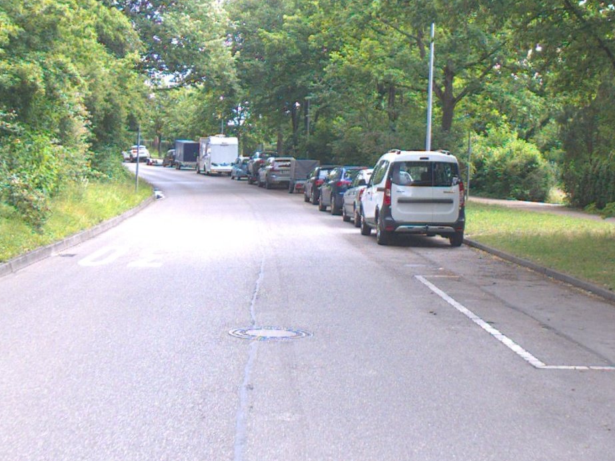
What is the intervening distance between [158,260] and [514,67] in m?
19.8

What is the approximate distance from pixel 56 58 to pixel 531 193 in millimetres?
28158

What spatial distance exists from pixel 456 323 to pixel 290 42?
139ft

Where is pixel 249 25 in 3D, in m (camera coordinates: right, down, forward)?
(-3.28, -11.07, 60.39)

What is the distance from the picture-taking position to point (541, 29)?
65.6 ft

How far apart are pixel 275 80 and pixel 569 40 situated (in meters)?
44.9

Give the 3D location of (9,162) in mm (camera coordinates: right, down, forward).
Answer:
(-5696, -1232, 20496)

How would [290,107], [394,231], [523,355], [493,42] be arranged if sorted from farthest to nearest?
[290,107], [493,42], [394,231], [523,355]

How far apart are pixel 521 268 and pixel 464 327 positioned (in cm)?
657

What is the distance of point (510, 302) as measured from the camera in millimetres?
12558

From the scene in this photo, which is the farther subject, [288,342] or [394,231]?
[394,231]

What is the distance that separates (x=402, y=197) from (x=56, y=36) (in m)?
7.60

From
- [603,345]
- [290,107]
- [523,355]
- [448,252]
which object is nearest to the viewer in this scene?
[523,355]

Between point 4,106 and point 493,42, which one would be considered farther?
point 493,42

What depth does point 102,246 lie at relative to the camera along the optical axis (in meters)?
20.0

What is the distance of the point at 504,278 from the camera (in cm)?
1516

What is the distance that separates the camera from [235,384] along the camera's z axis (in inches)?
300

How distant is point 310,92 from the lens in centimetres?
5138

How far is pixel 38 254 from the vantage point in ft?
53.6

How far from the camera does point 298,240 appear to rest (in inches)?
873

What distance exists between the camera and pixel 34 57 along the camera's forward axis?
20.8 m

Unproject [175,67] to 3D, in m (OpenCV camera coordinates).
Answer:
(-6.68, -7.84, 53.97)
